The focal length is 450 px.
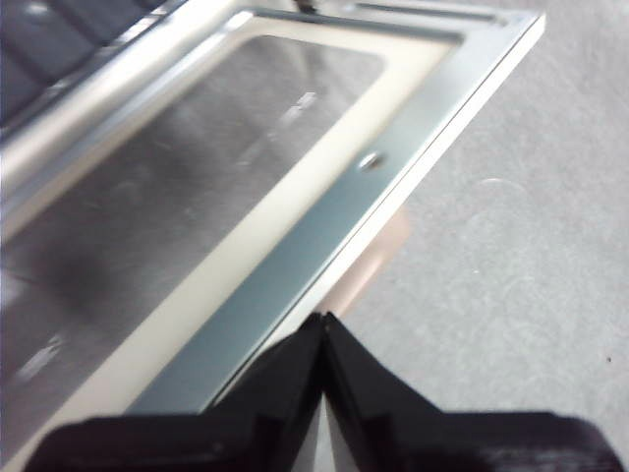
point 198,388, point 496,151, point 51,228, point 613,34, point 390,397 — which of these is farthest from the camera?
point 613,34

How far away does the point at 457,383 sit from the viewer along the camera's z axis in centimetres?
26.9

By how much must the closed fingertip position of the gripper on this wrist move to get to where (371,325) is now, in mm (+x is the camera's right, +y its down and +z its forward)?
(28, 23, 142)

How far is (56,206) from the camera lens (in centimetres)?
24.0

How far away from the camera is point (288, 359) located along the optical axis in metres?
0.099

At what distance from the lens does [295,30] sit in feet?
0.835

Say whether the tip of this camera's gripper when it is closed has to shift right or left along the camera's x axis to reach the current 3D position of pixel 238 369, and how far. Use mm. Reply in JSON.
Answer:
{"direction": "left", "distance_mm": 22}

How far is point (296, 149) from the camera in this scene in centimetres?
27.6

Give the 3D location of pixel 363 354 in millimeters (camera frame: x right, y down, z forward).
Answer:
(10, 27, 103)

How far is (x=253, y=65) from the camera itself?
280mm

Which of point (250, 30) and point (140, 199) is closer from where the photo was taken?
point (140, 199)

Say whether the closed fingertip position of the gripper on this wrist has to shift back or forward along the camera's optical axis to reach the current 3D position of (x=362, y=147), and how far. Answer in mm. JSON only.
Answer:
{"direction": "forward", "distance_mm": 26}

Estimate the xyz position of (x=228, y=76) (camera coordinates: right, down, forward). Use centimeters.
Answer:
(-5.8, -10.0, 27.7)

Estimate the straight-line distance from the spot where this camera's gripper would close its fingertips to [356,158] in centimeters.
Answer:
6.1

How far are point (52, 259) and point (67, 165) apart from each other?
5.0 centimetres

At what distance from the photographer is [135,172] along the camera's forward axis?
0.253 metres

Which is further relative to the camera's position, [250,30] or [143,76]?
[250,30]

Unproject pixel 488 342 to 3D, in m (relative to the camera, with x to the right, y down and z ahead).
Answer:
(0.104, 0.066, 0.280)

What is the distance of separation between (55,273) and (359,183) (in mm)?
182

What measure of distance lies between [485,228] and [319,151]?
0.580 ft

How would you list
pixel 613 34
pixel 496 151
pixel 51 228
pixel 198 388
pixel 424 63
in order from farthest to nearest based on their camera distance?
pixel 613 34 > pixel 496 151 > pixel 51 228 > pixel 424 63 > pixel 198 388

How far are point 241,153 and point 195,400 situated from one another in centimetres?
18.0

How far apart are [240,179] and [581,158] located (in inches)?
9.76

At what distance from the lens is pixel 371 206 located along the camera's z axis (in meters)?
0.127

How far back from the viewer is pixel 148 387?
129 mm

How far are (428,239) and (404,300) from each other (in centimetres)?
4.4

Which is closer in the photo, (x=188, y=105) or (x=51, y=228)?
(x=51, y=228)
